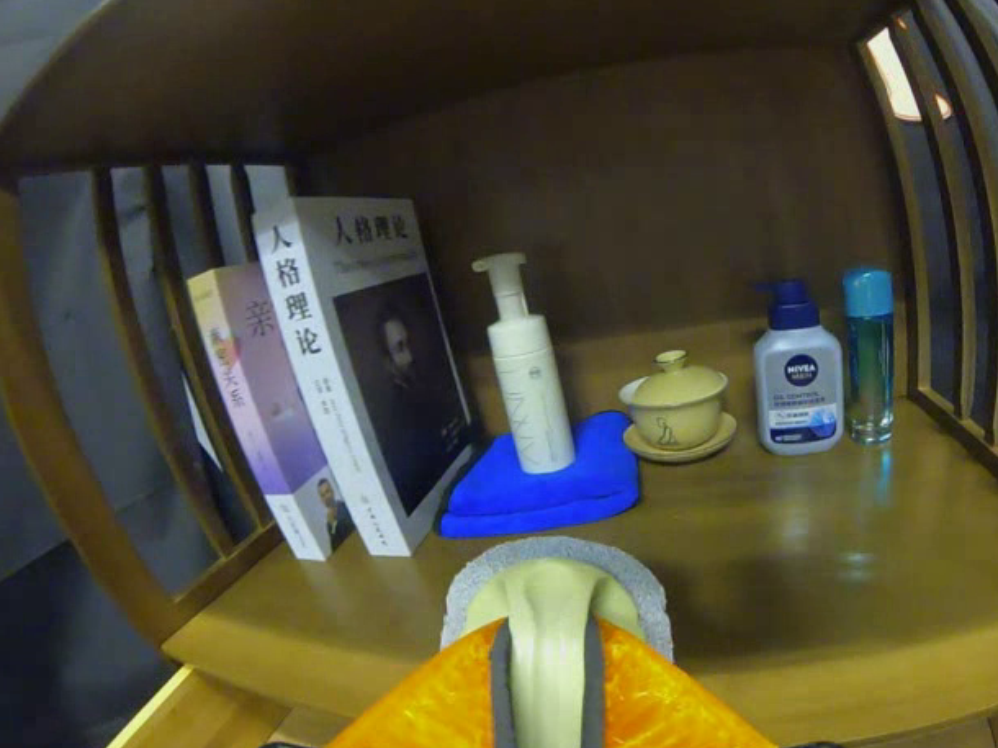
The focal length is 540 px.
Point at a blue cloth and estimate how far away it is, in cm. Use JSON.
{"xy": [506, 501], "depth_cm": 34.1}
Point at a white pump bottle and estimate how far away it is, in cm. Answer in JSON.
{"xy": [521, 346], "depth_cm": 36.6}
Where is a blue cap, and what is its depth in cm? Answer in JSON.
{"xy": [869, 288], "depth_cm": 30.0}
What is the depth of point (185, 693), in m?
0.225
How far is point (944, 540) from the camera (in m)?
0.223
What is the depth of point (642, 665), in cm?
10.8
